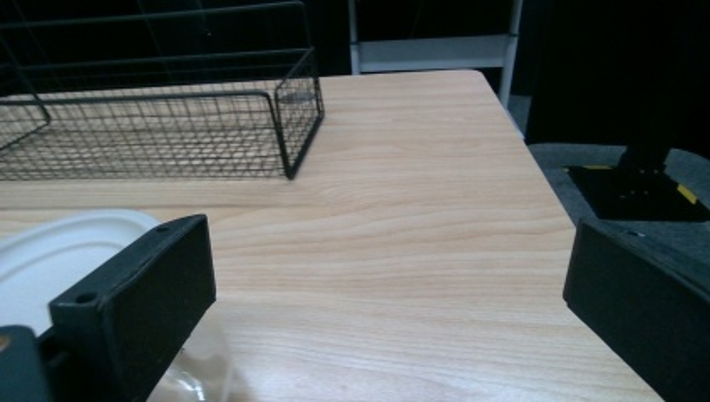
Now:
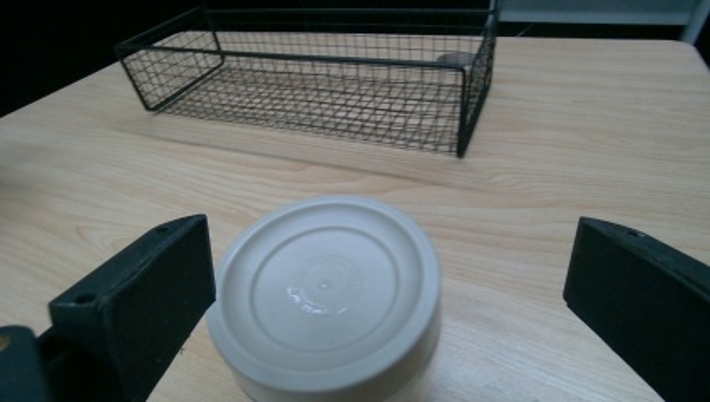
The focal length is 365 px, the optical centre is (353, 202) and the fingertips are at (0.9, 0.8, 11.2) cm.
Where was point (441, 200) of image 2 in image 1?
[268, 220]
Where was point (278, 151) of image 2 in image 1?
[103, 201]
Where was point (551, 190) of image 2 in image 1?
[370, 194]
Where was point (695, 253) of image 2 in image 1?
[481, 224]
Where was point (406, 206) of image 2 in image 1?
[234, 232]
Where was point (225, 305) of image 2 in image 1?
out of view
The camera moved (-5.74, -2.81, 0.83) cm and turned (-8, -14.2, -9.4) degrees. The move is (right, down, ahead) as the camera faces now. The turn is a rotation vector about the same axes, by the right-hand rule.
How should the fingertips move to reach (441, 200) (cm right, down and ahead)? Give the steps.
In image 1: (268, 220)
Lens distortion: small
With the camera's turn undone = (268, 220) rotated by (8, 14.2, 9.4) degrees = (362, 163)
Disparity in x = 362 - 441 = -79 px
Pixels from centre = 362 - 353 = 9 px
Depth = (focal length × move right - pixels from centre × move ahead) / disparity = (365 × (-5.74) - 9 × 0.83) / (-79) = (-2095.1 - 7.47) / (-79) = -2102.57 / (-79) = 26.6 cm
Right of the camera = (x - centre x) × depth / focal length = (441 - 353) × 26.6 / 365 = 6.4 cm
Down from the camera = (y - centre y) × depth / focal length = (200 - 202) × 26.6 / 365 = -0.1 cm
From the fingertips = (right, down, depth) - fingertips = (6.4, -0.1, 26.6) - (0.9, 0.8, 11.2) = (5.5, -0.9, 15.4) cm
Would the fingertips close on that exact spot? no
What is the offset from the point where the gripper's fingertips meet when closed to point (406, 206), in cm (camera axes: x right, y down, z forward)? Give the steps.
In image 1: (234, 232)
Lens distortion: small
With the camera's turn undone = (234, 232) rotated by (8, 14.2, 9.4) degrees = (329, 169)
Disparity in x = 329 - 406 = -77 px
Pixels from centre = 329 - 353 = -24 px
Depth = (focal length × move right - pixels from centre × move ahead) / disparity = (365 × (-5.74) - (-24) × 0.83) / (-77) = (-2095.1 - (-19.92)) / (-77) = -2075.18 / (-77) = 27.0 cm
Right of the camera = (x - centre x) × depth / focal length = (406 - 353) × 27.0 / 365 = 3.9 cm
Down from the camera = (y - centre y) × depth / focal length = (206 - 202) × 27.0 / 365 = 0.3 cm
From the fingertips = (right, down, depth) - fingertips = (3.9, 0.3, 27.0) - (0.9, 0.8, 11.2) = (3.0, -0.5, 15.8) cm
Would the fingertips close on that exact spot? no
